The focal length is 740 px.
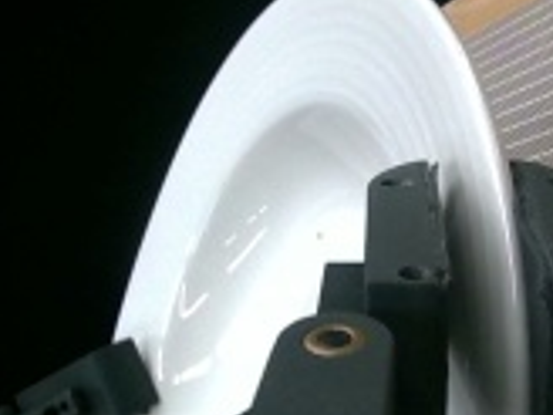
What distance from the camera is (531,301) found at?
8.2 centimetres

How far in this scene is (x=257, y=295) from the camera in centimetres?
22.3

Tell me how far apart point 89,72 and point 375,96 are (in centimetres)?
118.4

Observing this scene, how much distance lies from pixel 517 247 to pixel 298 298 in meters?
0.124

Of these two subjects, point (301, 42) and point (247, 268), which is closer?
point (301, 42)

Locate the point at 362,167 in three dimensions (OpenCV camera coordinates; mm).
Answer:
(22, -10, 183)

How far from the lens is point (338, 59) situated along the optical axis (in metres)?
0.174

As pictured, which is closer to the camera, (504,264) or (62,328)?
(504,264)

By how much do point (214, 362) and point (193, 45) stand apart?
1.190m

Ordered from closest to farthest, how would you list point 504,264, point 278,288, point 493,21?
point 504,264, point 278,288, point 493,21

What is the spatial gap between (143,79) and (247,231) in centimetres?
114.1

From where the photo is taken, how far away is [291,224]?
214 mm

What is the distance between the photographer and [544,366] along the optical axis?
0.076 metres

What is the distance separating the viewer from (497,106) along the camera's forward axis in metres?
0.381

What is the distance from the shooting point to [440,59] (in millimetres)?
113

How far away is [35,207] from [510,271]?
4.054 ft

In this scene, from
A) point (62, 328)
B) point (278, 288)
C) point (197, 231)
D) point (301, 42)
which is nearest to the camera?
point (301, 42)

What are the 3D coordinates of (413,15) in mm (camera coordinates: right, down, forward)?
(24, -34, 127)

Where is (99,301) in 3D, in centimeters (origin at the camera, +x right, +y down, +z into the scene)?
(-28.6, 15.6, 129.9)

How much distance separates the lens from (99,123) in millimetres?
1293

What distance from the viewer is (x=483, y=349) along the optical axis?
3.33 inches

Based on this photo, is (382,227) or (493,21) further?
(493,21)

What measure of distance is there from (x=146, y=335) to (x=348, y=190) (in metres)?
0.095
